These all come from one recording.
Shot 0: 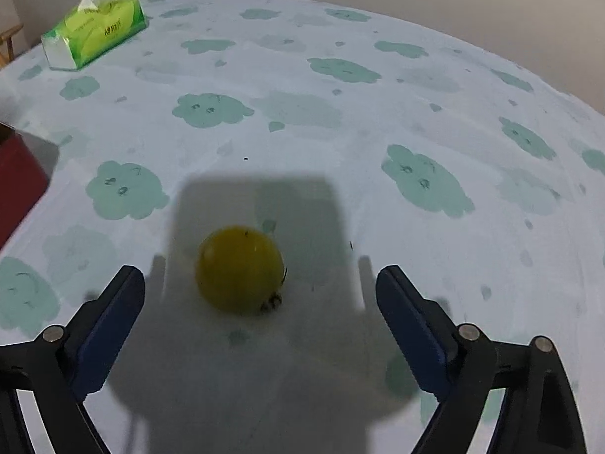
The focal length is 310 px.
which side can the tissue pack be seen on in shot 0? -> Left.
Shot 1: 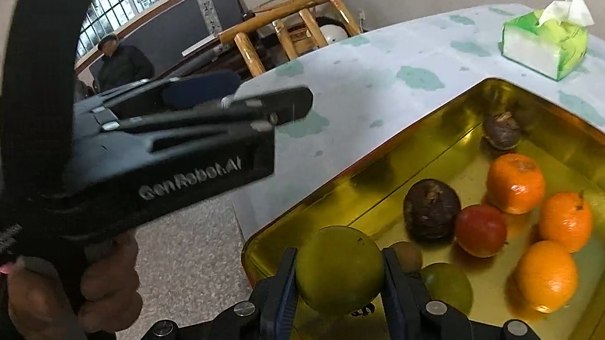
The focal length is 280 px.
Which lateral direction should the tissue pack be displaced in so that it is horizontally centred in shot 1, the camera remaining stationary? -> Left.
